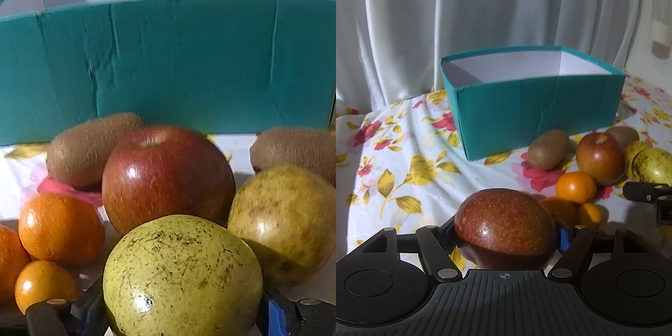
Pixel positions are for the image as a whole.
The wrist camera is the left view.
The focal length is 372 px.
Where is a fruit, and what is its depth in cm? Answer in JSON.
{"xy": [169, 180], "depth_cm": 17.0}
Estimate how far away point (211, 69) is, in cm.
23.2
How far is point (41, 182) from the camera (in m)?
0.249
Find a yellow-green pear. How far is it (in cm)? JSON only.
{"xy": [182, 294], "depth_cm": 10.2}
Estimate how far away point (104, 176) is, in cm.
19.1
